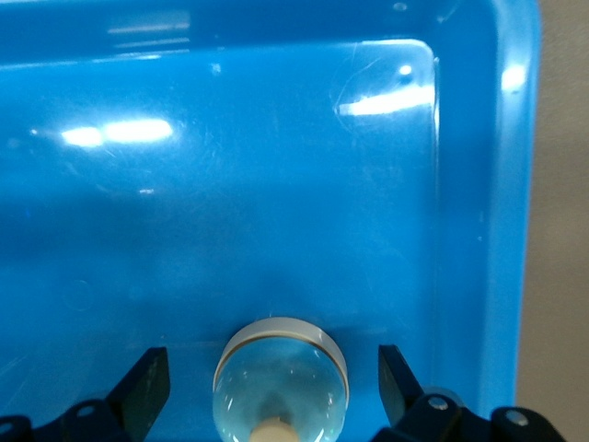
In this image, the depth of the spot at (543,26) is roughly 5.7 inches.
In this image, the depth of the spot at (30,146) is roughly 6.3 inches.
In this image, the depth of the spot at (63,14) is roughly 5.0 inches.
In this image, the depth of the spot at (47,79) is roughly 6.1 inches.
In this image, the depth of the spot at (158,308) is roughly 6.8 inches.
